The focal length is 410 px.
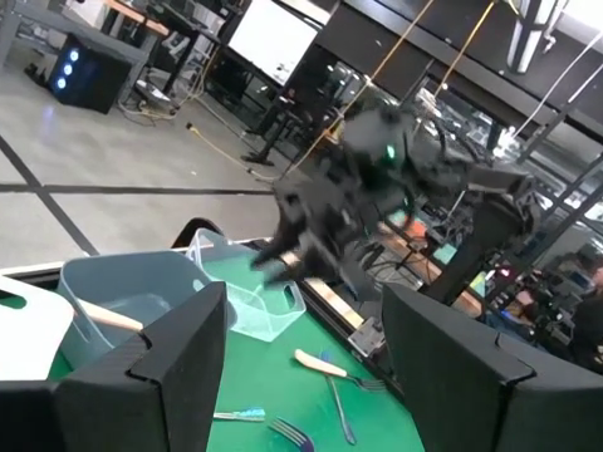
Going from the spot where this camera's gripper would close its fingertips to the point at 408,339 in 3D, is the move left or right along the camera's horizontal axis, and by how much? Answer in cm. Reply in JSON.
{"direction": "right", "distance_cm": 2.2}

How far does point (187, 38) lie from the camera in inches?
167.12

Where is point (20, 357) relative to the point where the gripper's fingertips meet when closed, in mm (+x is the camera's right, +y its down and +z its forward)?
(-250, 97, 228)

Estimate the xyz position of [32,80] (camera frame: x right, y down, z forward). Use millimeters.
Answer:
(-2118, -1142, 3018)

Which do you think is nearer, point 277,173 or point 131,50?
point 131,50

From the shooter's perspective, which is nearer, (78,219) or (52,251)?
(52,251)

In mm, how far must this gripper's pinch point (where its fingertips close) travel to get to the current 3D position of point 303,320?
715

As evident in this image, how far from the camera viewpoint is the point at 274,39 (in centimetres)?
497.4

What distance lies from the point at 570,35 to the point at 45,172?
490.6 cm

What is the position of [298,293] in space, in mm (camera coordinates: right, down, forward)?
(-7, 118, 715)

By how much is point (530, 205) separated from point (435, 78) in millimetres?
4745

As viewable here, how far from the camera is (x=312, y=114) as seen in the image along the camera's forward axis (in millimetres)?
4570

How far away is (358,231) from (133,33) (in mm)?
3804

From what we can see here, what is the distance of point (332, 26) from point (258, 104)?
132.0cm

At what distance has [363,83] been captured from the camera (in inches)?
194.61

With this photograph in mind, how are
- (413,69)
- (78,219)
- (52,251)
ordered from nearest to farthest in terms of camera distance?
(52,251) < (78,219) < (413,69)

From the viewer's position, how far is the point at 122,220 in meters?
2.240

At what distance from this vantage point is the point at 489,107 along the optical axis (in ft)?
15.599

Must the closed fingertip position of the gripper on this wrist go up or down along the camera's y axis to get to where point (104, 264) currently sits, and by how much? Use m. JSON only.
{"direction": "down", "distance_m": 0.029}

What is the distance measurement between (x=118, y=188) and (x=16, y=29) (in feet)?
5.026

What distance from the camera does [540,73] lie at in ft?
14.553

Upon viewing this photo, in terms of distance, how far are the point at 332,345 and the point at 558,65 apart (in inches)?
188.50

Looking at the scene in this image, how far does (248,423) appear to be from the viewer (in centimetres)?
50.2

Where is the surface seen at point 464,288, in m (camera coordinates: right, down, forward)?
(0.281, 0.108, 0.730)

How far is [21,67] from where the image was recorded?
3071mm

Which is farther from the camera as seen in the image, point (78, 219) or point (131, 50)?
point (131, 50)

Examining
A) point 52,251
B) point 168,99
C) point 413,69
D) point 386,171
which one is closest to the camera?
point 386,171
